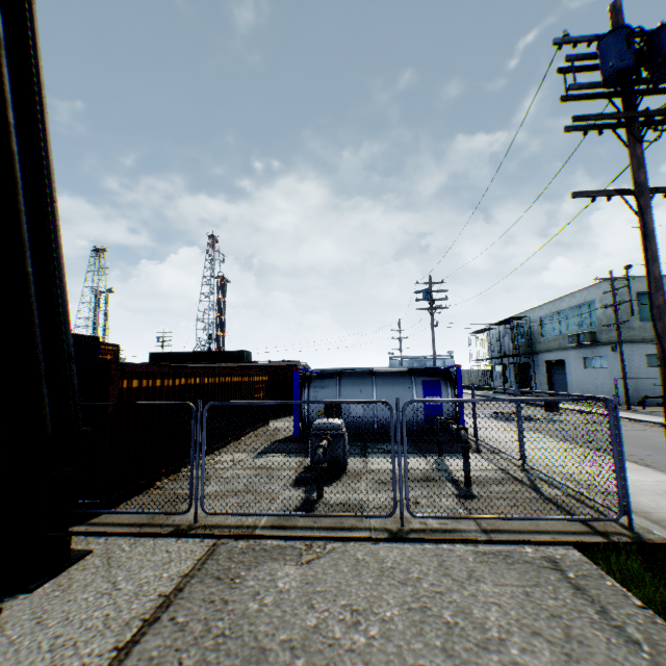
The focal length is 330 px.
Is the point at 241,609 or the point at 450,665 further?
the point at 241,609

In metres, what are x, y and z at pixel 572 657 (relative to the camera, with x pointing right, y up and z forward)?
(1.80, -2.44, 2.50)

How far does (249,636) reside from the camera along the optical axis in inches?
109

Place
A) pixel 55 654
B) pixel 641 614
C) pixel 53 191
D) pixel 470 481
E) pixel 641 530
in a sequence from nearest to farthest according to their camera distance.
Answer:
pixel 55 654 < pixel 641 614 < pixel 53 191 < pixel 641 530 < pixel 470 481

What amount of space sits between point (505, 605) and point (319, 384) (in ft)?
36.8

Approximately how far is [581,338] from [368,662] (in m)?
33.9

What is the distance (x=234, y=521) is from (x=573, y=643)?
5203 mm

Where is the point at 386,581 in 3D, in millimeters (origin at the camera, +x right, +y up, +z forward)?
(558, -2584, 3467)

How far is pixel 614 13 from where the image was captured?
664 cm

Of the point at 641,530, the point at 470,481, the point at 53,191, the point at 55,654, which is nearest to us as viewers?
the point at 55,654

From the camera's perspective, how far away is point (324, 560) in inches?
153

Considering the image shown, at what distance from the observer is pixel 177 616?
3002mm

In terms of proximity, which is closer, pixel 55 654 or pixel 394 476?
pixel 55 654

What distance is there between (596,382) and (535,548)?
31.5 m

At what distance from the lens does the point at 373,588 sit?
3352 millimetres

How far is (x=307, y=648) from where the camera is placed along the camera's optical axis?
262cm

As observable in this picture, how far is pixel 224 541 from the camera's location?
436 cm

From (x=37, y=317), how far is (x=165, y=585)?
3245mm

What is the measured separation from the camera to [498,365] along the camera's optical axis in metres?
45.4

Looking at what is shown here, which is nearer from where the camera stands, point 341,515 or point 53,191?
point 53,191

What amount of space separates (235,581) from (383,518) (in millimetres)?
3393

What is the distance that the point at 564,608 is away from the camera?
3.03m

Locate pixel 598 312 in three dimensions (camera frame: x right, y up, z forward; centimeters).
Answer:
(2206, 168, 2762)
